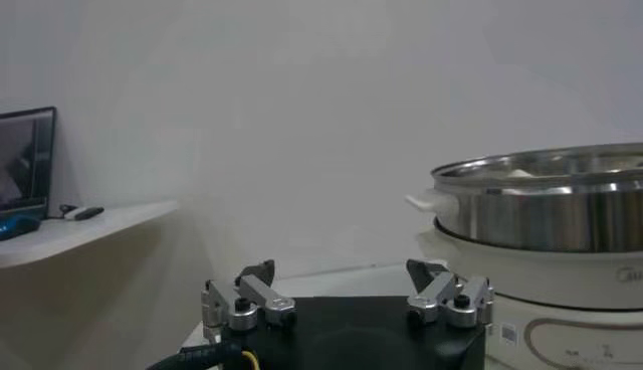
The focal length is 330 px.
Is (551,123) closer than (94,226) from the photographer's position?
No

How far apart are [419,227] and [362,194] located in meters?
0.146

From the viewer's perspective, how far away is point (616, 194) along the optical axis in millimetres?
293

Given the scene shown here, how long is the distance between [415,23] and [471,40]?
0.390 feet

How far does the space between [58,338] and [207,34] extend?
0.798 metres

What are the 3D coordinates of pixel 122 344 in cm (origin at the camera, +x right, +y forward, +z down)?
(-48.5, 79.7, 37.3)

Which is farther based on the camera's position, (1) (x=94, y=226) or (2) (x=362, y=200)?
(2) (x=362, y=200)

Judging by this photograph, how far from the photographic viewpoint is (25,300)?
2.564 feet

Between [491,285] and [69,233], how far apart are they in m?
0.542

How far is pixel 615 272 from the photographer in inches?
11.90

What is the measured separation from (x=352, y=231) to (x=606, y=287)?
46.9 centimetres

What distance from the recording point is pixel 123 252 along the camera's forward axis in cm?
76.1

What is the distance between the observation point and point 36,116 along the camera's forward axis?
2.312 feet

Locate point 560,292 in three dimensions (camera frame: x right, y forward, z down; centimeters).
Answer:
(23.5, 32.3, 10.0)

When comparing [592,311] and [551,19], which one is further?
[551,19]

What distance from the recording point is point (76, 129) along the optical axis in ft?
2.367

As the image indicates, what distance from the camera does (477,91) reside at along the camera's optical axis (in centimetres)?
67.8

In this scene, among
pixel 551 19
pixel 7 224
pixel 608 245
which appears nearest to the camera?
pixel 608 245

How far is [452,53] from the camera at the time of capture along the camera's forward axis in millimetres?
670

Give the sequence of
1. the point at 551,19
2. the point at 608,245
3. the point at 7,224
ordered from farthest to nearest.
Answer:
the point at 551,19, the point at 7,224, the point at 608,245

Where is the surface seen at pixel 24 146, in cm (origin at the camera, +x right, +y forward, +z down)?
(-62.6, 69.2, -9.3)

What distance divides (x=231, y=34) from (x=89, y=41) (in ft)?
1.002

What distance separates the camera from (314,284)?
69.4cm
